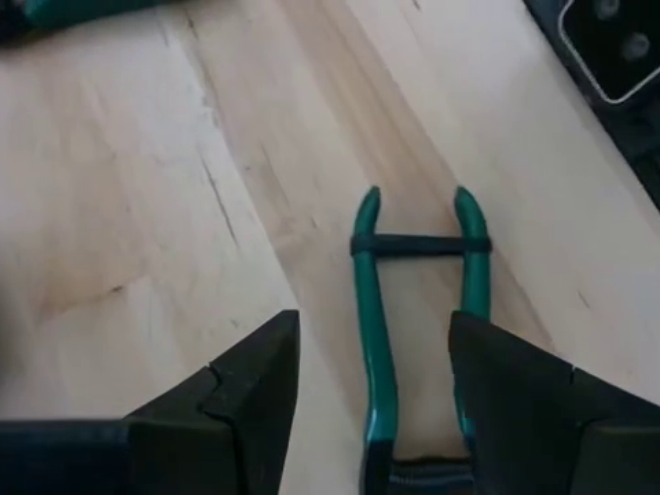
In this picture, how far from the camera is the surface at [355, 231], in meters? 0.168m
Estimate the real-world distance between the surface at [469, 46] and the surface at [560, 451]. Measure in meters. 0.177m
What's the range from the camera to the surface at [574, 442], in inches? 2.3in
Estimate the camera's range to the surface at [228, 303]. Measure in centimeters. 16.7cm
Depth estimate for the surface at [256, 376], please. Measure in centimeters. 7.1cm
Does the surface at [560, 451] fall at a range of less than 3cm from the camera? no
